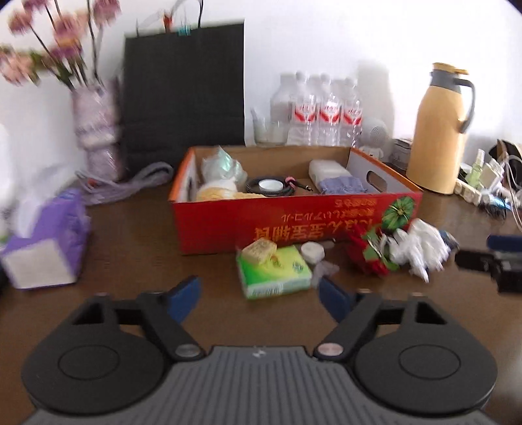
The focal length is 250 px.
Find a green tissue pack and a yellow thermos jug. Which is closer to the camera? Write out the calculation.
Green tissue pack: at (274, 272), depth ≈ 23.2 cm
Yellow thermos jug: at (437, 130), depth ≈ 41.6 cm
Compare the depths: 23.2 < 41.6
Closer to the camera: green tissue pack
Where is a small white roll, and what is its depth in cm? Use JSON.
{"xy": [312, 251], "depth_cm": 27.6}
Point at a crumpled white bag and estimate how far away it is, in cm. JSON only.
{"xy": [417, 247], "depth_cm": 24.2}
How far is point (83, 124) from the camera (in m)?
0.392
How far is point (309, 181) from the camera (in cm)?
48.2
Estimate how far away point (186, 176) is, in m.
0.342
